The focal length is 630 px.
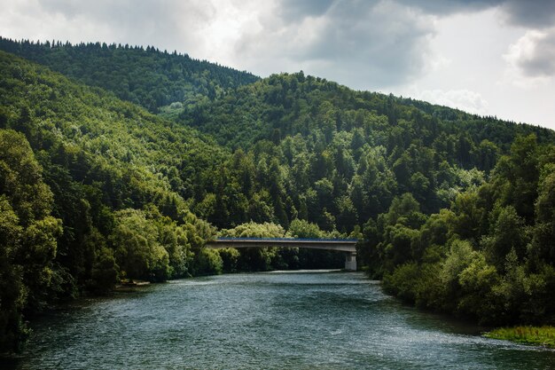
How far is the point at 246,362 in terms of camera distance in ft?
163

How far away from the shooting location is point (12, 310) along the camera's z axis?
156ft

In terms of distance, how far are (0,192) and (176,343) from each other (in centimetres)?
2258

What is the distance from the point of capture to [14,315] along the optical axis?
47.5m

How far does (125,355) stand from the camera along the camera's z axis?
168ft

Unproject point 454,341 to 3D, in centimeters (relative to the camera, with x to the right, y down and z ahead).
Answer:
(1584, 1398, 5672)

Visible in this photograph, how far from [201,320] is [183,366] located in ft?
78.5

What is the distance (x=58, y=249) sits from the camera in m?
79.2

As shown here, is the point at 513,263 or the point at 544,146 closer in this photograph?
the point at 513,263

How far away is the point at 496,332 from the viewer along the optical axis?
59125 mm

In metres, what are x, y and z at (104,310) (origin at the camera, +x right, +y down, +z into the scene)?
(-20.90, 15.08, 76.38)

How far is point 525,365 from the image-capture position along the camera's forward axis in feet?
153

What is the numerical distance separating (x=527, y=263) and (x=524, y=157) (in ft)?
62.0

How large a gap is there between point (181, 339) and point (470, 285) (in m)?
30.2

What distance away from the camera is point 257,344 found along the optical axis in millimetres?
57344

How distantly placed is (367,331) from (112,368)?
27.5 meters

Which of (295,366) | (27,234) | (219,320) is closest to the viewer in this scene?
(295,366)

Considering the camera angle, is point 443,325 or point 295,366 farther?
point 443,325

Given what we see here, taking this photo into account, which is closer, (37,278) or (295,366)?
(295,366)

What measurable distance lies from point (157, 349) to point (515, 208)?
42921mm

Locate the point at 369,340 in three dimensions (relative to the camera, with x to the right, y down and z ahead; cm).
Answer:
(849, 1436, 5859)

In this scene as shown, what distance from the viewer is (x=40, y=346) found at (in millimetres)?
53281

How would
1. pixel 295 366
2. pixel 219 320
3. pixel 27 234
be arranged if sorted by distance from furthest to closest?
pixel 219 320
pixel 27 234
pixel 295 366
